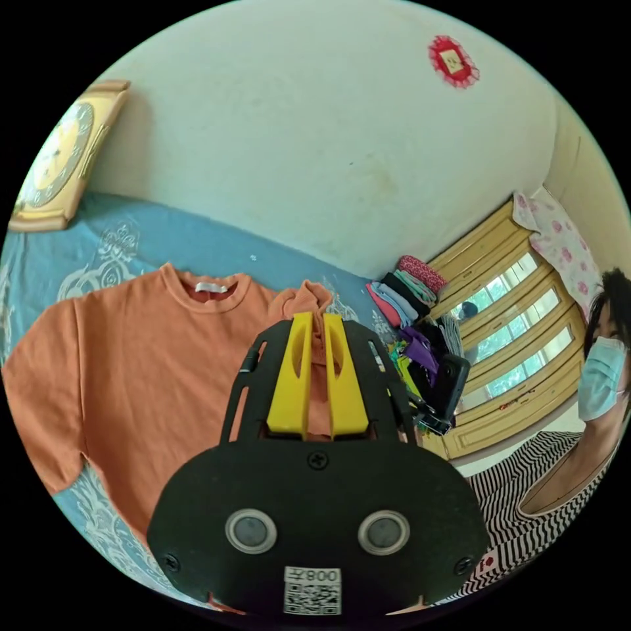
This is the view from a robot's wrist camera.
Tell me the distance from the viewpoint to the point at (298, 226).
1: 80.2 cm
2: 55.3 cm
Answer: 1
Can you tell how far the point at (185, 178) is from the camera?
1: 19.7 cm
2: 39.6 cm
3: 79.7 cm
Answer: 2
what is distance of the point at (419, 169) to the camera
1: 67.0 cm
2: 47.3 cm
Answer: 1
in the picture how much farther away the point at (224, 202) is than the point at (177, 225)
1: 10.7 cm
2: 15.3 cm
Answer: 1
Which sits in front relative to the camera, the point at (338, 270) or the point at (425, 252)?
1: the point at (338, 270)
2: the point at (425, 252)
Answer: 1
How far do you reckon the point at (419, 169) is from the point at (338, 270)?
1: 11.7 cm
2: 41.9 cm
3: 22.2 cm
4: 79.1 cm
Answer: 4
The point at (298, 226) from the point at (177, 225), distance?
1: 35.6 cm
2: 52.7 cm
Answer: 2
